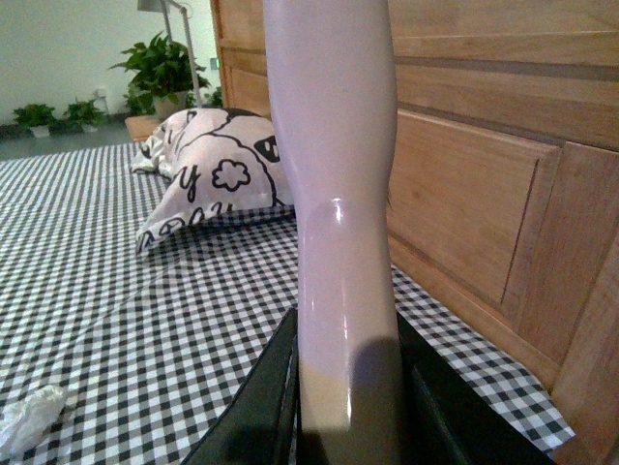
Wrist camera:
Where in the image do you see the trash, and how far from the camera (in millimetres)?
(29, 419), 396 mm
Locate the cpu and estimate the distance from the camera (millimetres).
not visible
